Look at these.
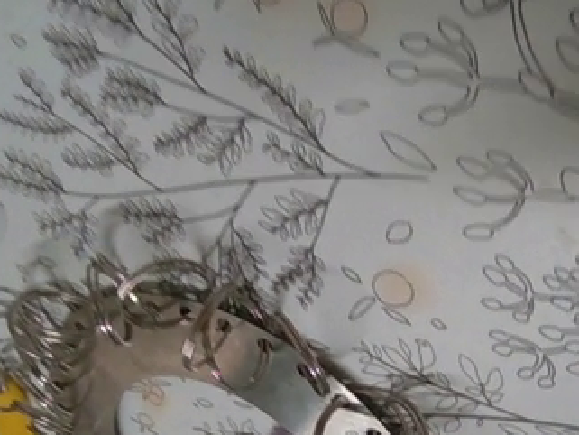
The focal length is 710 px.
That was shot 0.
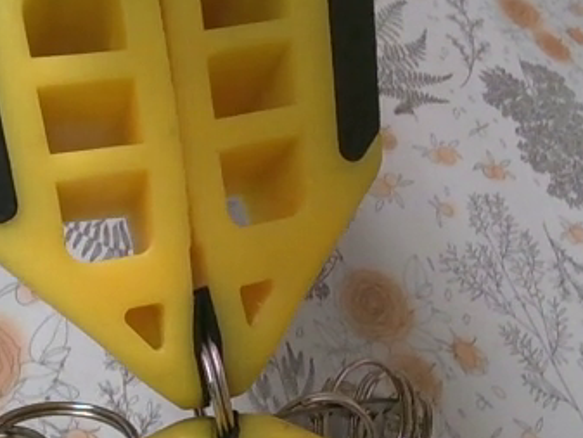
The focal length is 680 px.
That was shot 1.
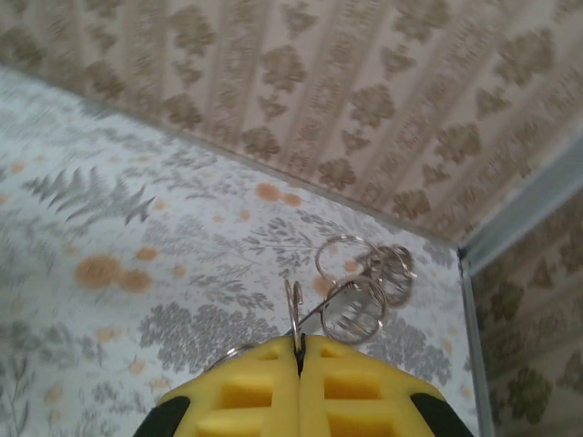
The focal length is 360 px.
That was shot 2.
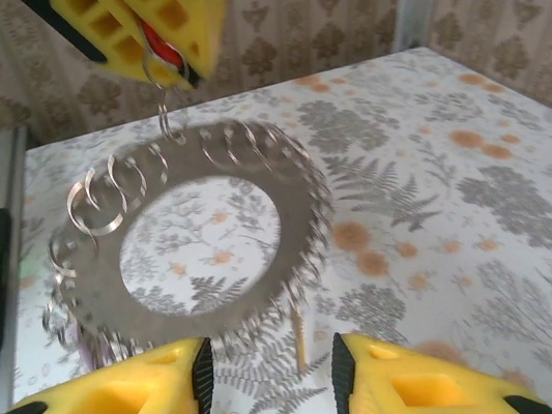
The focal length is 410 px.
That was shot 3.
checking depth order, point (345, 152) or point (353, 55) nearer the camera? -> Point (345, 152)
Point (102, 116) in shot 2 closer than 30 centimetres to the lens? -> No
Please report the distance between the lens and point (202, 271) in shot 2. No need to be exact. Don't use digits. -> Forty-four centimetres
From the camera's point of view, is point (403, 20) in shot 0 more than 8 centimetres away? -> Yes
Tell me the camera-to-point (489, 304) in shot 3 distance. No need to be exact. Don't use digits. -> Thirty-five centimetres
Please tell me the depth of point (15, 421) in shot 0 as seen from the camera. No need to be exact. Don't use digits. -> Twenty-six centimetres
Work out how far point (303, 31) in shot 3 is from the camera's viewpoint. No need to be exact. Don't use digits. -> Seventy-three centimetres
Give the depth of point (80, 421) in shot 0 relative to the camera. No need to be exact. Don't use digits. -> Twenty-three centimetres
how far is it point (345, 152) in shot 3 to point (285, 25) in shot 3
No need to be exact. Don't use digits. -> Thirty-two centimetres
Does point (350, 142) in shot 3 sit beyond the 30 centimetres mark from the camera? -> Yes
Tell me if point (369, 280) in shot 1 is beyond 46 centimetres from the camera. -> No
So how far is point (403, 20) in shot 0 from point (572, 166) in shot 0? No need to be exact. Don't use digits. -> Four centimetres
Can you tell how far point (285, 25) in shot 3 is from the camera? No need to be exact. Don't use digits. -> Seventy-one centimetres
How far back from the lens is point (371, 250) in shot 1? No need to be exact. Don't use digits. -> Thirty-seven centimetres
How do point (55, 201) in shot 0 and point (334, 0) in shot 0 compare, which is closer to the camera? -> Point (334, 0) in shot 0
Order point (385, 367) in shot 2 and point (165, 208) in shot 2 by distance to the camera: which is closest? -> Point (385, 367) in shot 2
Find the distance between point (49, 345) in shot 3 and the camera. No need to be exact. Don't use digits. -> Thirty-four centimetres
